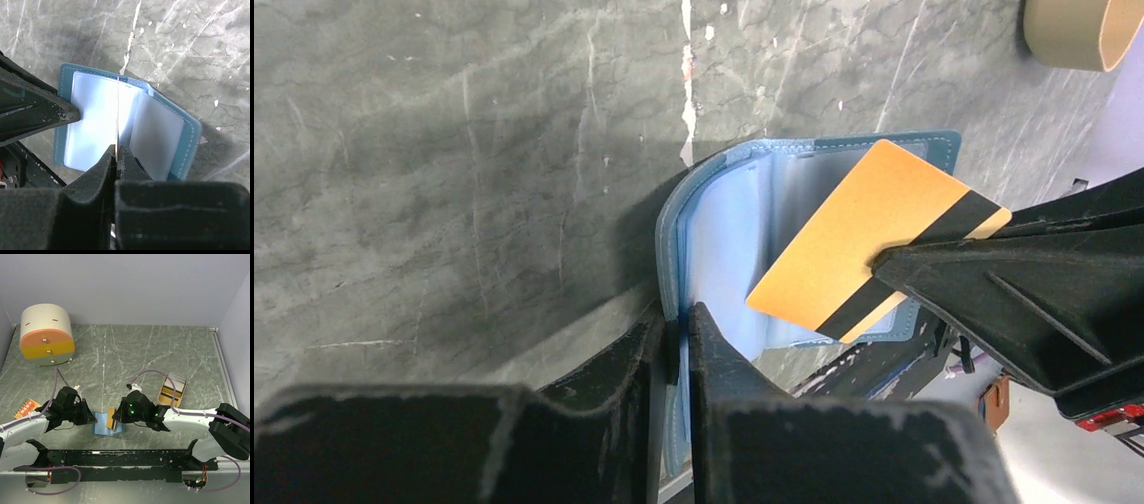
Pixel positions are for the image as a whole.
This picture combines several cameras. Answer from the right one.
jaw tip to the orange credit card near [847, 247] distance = 0.065 m.
